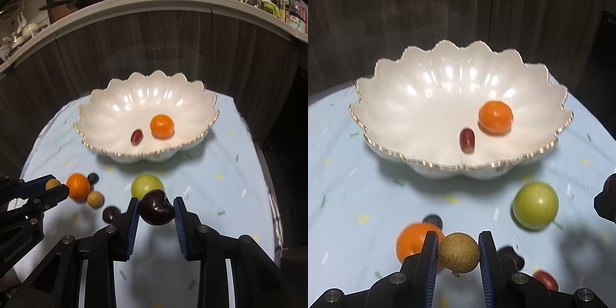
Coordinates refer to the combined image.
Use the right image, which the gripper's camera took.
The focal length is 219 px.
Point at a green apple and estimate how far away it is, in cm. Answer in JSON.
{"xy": [535, 206], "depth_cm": 19.5}
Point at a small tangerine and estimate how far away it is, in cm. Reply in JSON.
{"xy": [495, 117], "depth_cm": 26.5}
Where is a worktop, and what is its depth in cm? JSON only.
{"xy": [319, 211], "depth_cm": 22.1}
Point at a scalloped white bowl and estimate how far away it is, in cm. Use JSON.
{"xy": [404, 98], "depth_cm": 31.5}
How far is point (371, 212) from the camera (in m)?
0.23
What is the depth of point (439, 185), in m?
0.25
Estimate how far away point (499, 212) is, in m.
0.23
